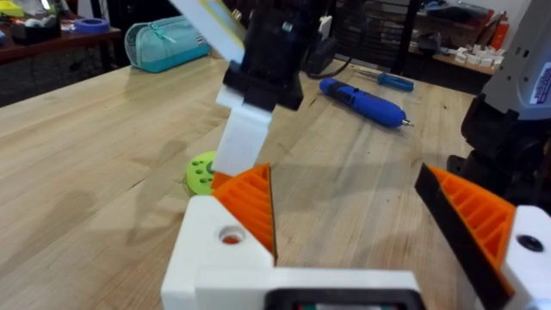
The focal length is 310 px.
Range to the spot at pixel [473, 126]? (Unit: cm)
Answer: Roughly 38.5 centimetres
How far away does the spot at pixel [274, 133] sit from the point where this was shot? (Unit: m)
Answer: Roughly 0.551 metres
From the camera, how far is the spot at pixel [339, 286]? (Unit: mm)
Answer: Roughly 84 millimetres
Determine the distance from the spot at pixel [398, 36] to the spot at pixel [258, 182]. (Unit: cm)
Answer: Roughly 170.2 centimetres
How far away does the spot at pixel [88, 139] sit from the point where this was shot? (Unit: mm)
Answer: Roughly 471 millimetres
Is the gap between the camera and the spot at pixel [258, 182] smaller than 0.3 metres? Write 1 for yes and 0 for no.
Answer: 1
